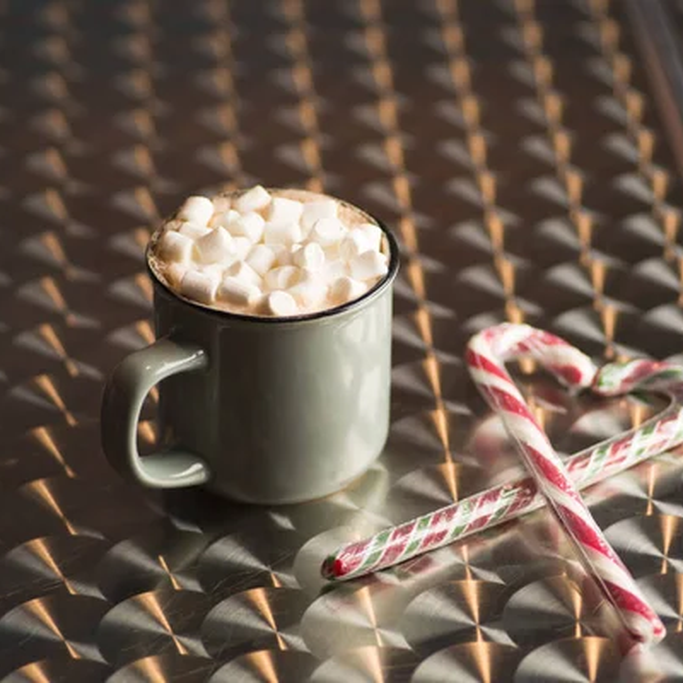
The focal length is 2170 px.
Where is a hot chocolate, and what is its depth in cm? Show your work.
Position in the image: (270, 251)
Opposite edges: (149, 251), (388, 255)
Size in pixels = sqrt((388 - 149)**2 + (255 - 251)**2) = 239 px
Physical size ~ 8.0 cm
Depth = focal length * physical size / size in pixels = 2170 * 8.0 / 239 = 72.6 cm
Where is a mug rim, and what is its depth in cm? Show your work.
Position in the image: (306, 315)
Opposite edges: (152, 284), (395, 274)
Size in pixels = sqrt((395 - 152)**2 + (284 - 274)**2) = 243 px
Physical size ~ 8.2 cm
Depth = focal length * physical size / size in pixels = 2170 * 8.2 / 243 = 73.2 cm
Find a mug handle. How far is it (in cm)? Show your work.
Position in the image: (130, 412)
Opposite edges: (145, 347), (151, 487)
Size in pixels = sqrt((151 - 145)**2 + (487 - 347)**2) = 140 px
Physical size ~ 4.6 cm
Depth = focal length * physical size / size in pixels = 2170 * 4.6 / 140 = 71.3 cm
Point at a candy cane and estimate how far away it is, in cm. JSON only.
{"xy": [525, 489], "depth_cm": 75.3}
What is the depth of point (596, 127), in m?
0.973
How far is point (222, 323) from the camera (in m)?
0.704
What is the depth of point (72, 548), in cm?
73.8
